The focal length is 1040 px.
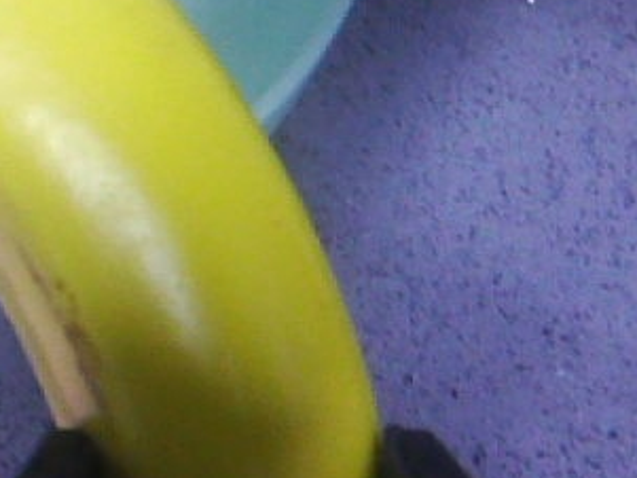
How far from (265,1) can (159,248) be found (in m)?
0.176

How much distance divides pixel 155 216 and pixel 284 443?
26 millimetres

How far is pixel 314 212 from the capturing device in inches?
11.66

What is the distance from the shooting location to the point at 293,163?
0.302 meters

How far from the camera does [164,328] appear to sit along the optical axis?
0.333 feet

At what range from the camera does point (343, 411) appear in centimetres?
11.0

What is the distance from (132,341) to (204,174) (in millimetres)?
18

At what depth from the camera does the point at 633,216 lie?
306mm

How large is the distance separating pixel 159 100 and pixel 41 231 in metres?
0.018

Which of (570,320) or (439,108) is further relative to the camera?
(439,108)

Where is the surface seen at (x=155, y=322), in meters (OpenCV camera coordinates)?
(-0.016, 0.008, 0.101)

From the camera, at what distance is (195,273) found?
102 mm

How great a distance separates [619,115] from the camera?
319mm

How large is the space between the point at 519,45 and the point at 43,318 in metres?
0.246

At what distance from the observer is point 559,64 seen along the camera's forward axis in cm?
32.4

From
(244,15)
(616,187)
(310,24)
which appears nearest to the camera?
(310,24)

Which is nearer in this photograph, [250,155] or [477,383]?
[250,155]

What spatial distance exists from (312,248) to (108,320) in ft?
0.077

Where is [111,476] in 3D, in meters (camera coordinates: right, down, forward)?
(-0.022, 0.025, 0.108)

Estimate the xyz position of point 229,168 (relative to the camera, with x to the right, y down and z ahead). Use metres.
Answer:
(-0.009, -0.007, 0.106)

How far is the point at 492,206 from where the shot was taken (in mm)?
302

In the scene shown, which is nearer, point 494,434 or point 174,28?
point 174,28

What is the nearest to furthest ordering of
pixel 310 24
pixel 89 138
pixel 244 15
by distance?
pixel 89 138 → pixel 310 24 → pixel 244 15
